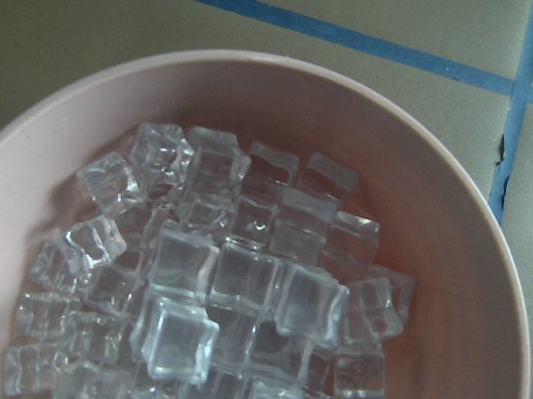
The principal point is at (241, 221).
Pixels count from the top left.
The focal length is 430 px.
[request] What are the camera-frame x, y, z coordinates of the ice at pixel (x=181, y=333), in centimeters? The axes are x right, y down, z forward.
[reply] (-2.3, 4.3, 16.4)
